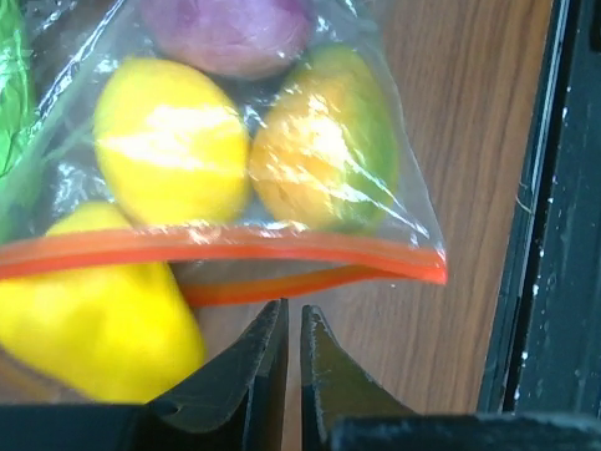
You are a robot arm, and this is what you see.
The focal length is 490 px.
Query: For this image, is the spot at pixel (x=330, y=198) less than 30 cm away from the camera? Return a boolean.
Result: True
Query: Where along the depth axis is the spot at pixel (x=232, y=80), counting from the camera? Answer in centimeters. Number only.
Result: 20.8
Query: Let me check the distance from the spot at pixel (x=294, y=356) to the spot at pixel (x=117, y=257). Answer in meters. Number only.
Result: 0.105
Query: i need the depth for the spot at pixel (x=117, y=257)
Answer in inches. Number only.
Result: 7.0
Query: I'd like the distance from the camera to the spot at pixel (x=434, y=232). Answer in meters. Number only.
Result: 0.285
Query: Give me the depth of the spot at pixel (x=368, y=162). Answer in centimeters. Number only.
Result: 20.6
